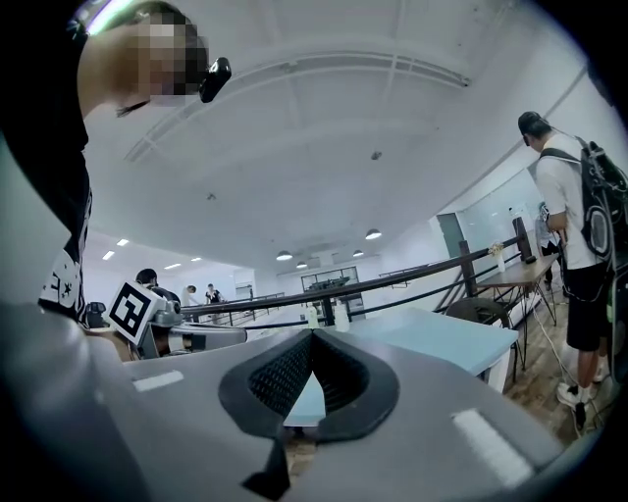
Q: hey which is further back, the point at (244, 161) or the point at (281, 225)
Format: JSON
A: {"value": "point at (281, 225)"}
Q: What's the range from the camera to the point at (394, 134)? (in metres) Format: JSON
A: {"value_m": 2.4}
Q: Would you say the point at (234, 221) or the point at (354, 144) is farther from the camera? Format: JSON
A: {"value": "point at (234, 221)"}
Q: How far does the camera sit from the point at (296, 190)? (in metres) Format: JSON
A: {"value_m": 3.6}
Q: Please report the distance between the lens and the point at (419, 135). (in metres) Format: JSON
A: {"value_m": 2.3}
